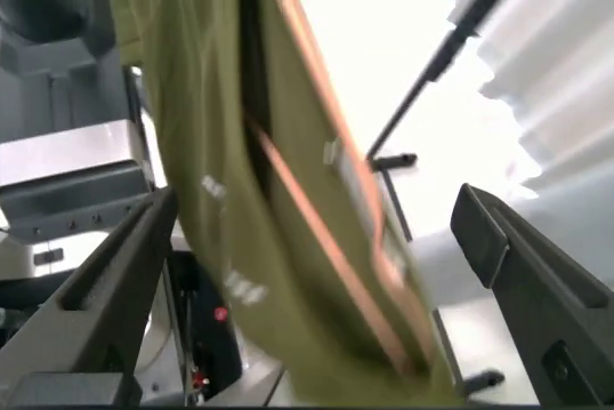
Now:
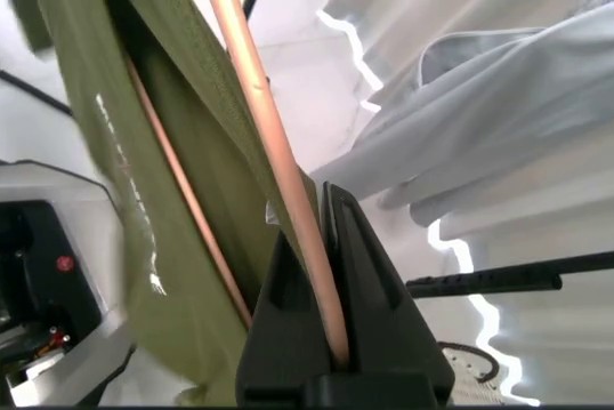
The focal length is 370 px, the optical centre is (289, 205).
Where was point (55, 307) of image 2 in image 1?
[202, 351]
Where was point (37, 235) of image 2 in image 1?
[202, 283]
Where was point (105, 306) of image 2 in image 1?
[245, 362]
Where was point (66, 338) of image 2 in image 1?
[206, 381]
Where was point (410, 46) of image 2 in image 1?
[584, 133]
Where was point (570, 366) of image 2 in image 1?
out of view
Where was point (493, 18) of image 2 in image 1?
out of view
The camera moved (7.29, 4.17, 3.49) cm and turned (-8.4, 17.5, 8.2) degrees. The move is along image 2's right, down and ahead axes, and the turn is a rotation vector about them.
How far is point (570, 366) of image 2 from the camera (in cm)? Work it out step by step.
In image 1: out of view, so can't triangulate
Estimated depth: about 113.2 cm
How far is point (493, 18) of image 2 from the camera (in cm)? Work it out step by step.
In image 1: out of view, so can't triangulate
Estimated depth: about 99.1 cm
